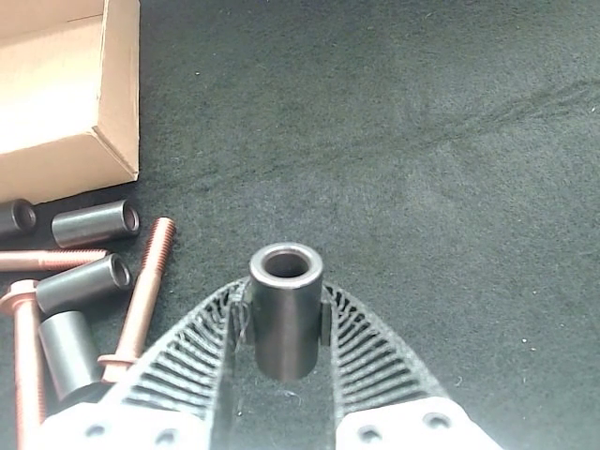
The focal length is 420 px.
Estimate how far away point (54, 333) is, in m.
0.179
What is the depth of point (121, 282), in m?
0.195
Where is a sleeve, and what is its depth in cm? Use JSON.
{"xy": [283, 323], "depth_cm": 11.3}
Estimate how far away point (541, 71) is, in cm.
22.2
